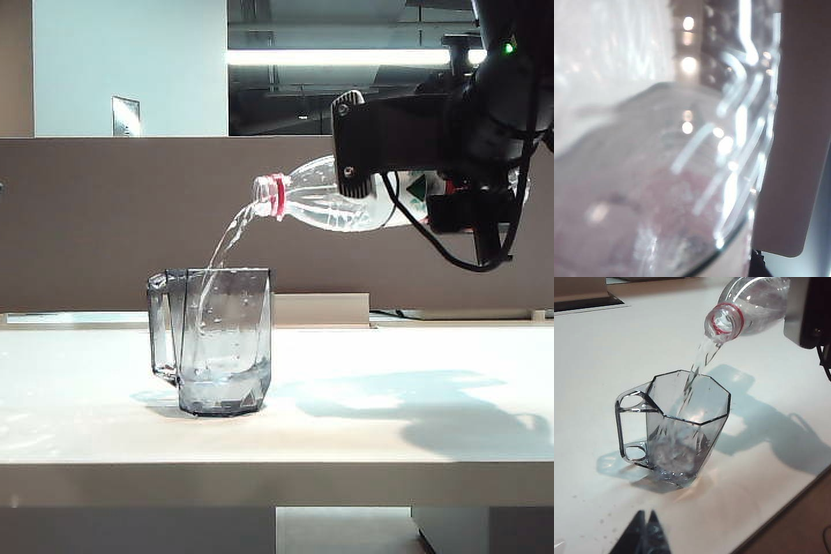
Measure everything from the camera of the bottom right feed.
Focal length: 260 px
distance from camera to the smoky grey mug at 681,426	9 inches
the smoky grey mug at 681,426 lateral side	right
